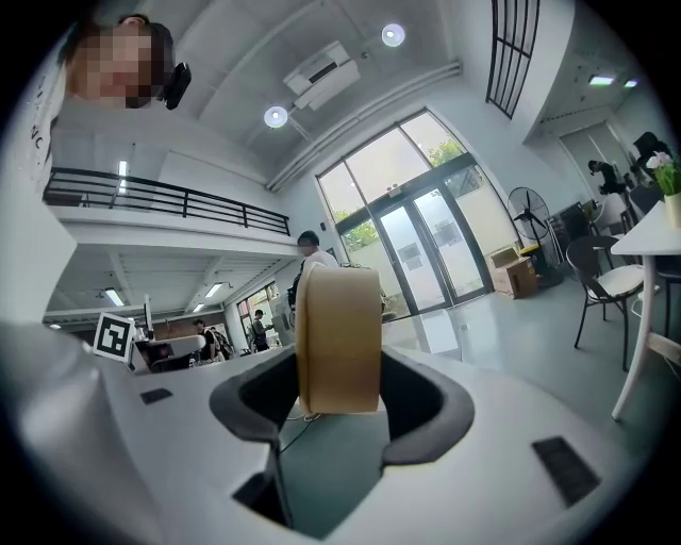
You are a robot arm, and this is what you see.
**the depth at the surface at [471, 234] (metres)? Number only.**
2.41

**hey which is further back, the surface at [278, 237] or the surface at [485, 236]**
surface at [278, 237]

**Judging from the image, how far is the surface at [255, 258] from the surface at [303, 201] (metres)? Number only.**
1.89

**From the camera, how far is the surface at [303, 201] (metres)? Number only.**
3.98

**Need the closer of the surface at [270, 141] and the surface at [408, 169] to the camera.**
surface at [408, 169]

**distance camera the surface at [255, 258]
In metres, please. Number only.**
3.66

